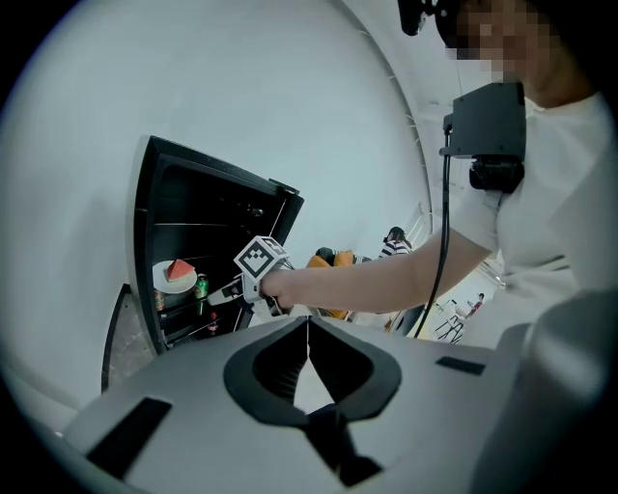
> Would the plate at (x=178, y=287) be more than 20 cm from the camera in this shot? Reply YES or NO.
YES
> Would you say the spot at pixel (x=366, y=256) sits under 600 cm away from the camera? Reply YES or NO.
YES
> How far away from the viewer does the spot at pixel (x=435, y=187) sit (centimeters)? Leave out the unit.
247.8
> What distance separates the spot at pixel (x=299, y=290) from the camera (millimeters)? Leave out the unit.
254
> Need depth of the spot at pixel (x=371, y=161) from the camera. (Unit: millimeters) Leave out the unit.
1394
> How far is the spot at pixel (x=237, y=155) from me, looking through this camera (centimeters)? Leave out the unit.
77.6
